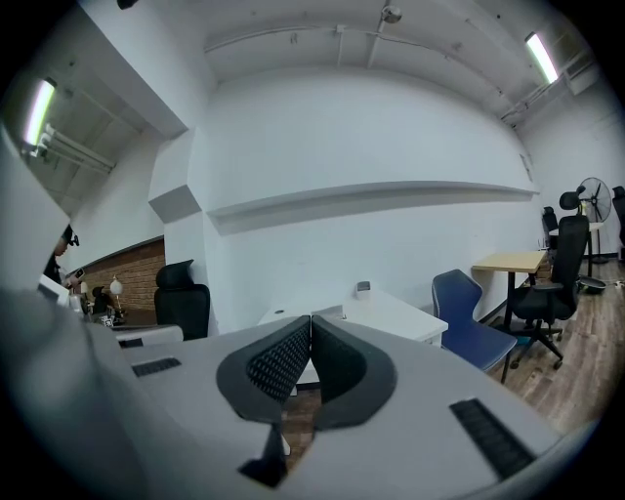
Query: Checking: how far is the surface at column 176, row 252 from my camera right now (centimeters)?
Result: About 73.0 centimeters
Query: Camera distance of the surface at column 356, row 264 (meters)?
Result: About 0.886 meters
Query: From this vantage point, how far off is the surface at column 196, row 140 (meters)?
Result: About 0.681 meters
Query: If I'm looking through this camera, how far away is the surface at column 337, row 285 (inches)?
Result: About 34.9 inches
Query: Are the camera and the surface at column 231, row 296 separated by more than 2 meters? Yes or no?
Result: No
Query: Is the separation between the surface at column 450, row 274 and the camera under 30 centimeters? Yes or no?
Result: No
